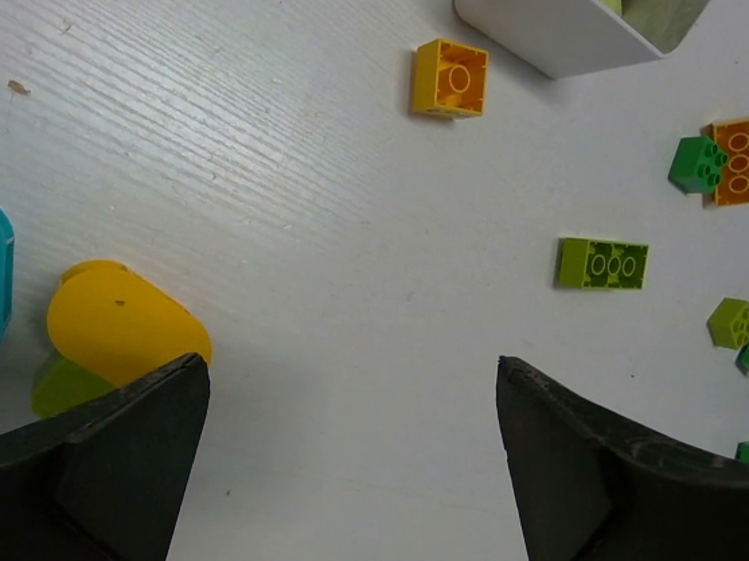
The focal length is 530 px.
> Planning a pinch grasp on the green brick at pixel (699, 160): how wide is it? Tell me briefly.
roughly 36 millimeters
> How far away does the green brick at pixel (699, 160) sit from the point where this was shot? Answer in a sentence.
I'd estimate 380 millimeters.
